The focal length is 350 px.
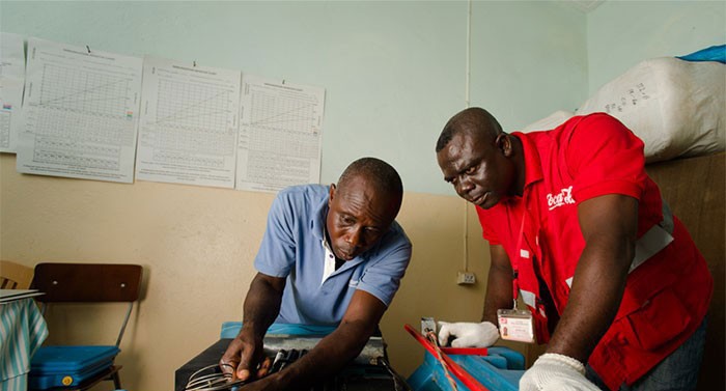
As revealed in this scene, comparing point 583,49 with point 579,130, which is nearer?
point 579,130

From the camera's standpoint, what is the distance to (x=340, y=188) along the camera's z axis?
1062mm

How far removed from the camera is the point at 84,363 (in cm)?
127

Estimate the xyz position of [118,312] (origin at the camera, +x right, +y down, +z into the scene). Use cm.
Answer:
(-111, 53, 160)

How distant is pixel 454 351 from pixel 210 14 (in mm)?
1933

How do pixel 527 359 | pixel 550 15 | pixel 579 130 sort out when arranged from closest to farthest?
pixel 579 130 < pixel 527 359 < pixel 550 15

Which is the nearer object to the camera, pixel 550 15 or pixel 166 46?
pixel 166 46

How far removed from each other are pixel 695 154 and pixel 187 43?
2282mm

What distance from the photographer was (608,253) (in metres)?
0.71

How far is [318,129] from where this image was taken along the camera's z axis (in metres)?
1.93

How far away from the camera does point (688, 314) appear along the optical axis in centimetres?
95

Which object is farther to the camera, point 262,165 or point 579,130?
point 262,165

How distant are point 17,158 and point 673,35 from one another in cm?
322

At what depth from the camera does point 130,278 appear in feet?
5.19

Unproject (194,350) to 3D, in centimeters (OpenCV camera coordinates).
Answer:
(-79, 73, 165)

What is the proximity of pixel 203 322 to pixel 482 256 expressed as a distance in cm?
155

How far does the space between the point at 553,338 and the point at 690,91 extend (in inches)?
47.3

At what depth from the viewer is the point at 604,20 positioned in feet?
7.69

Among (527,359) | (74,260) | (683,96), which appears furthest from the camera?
(527,359)

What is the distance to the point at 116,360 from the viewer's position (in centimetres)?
158

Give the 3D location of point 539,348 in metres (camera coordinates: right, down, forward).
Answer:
(0.93, 0.81, 1.86)

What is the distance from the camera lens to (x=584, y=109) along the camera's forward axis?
1.67 metres

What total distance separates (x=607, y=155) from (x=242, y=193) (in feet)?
5.02
